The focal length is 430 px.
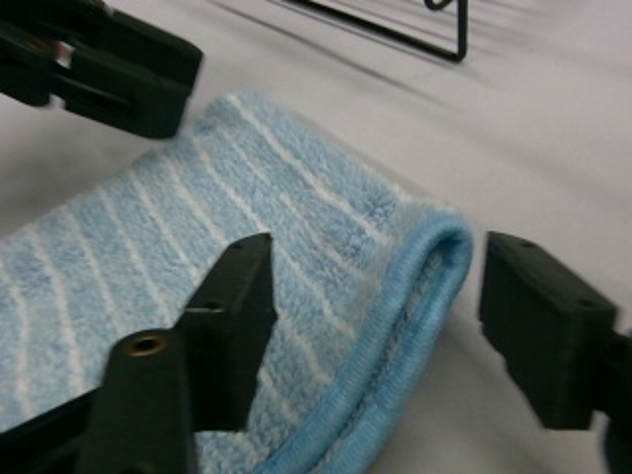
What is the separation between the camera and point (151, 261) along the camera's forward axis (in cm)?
17.2

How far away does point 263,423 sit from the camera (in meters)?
0.11

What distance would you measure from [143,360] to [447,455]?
8.8 cm

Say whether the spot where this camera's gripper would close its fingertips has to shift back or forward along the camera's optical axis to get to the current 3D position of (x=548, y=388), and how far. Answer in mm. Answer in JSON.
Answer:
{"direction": "back", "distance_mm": 40}

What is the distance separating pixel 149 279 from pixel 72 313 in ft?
0.10

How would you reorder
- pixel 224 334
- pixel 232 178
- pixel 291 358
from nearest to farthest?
pixel 224 334, pixel 291 358, pixel 232 178

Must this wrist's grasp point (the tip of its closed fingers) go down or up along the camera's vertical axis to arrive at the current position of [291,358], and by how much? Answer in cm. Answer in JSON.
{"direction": "down", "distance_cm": 2.5}

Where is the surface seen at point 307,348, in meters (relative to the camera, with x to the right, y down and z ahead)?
(-0.002, 0.031, 0.120)

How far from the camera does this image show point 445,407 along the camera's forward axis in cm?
12.0

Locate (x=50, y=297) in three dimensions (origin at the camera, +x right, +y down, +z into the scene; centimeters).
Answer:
(-10.3, 2.4, 17.2)

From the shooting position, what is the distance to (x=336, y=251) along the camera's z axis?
0.471 feet

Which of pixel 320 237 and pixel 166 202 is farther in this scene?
pixel 166 202

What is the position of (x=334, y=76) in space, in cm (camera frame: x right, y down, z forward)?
(1.0, -8.2, 21.8)

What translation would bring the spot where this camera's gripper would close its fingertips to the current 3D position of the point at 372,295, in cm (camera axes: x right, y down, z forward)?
(0.1, 0.8, 1.0)

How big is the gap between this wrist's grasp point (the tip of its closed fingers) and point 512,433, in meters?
0.06

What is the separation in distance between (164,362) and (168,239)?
0.12 m

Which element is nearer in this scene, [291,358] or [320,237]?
[291,358]

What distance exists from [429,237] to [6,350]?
0.514ft

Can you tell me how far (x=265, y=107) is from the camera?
20.9 centimetres

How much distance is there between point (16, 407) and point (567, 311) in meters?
0.16

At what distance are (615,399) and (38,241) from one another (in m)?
0.21

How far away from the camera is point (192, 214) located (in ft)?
0.59

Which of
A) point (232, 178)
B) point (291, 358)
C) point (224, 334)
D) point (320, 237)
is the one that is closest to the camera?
point (224, 334)

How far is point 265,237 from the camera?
0.10 metres

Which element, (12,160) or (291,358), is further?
(12,160)

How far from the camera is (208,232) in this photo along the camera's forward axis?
173 mm

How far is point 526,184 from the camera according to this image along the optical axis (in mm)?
153
